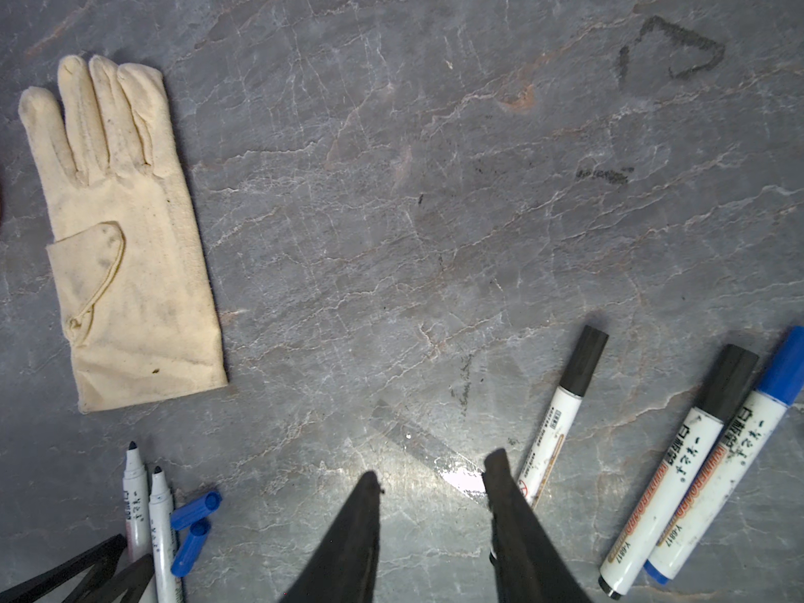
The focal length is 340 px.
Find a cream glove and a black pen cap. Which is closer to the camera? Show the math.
Cream glove: pixel (141, 332), depth ≈ 25.5 cm
Black pen cap: pixel (587, 353), depth ≈ 17.9 cm
Compare the depths: 17.9 < 25.5
Answer: black pen cap
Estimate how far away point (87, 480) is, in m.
0.28
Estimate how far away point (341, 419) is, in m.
0.22
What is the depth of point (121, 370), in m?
0.26
